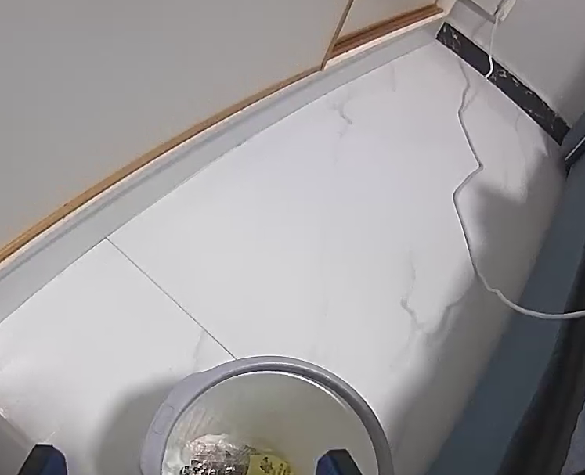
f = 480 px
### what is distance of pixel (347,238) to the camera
811 millimeters.

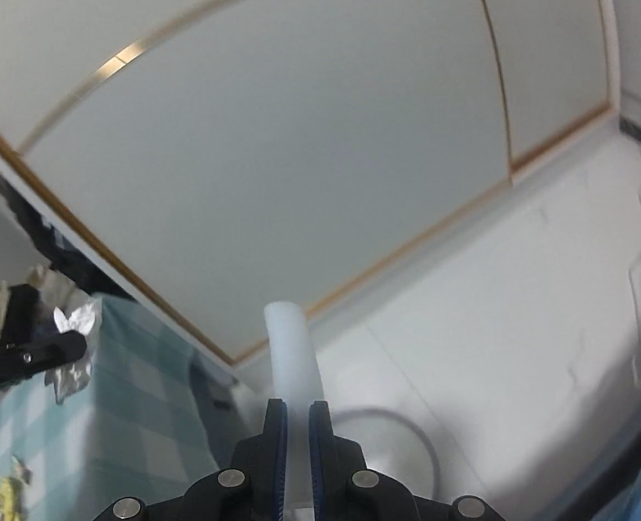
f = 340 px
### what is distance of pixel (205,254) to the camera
499 millimeters.

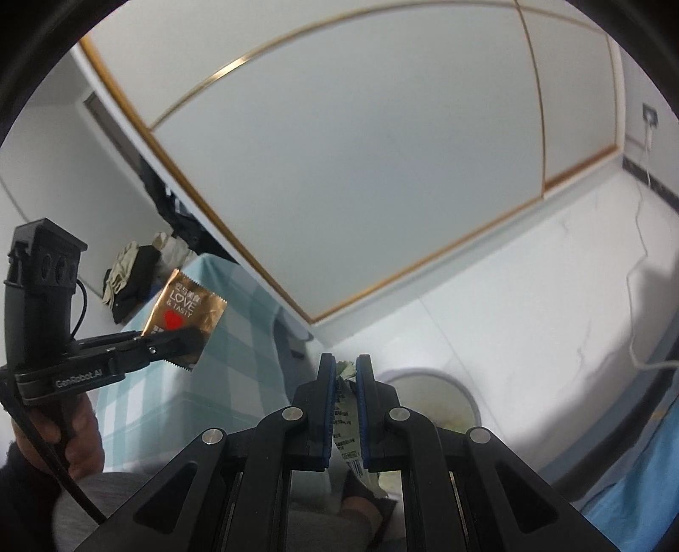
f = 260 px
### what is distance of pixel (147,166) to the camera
411 millimeters.

